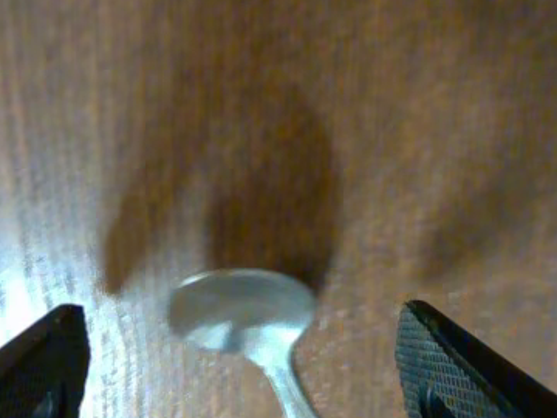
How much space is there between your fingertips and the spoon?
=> The straight-line distance between the gripper tips and the spoon is 0.010m.
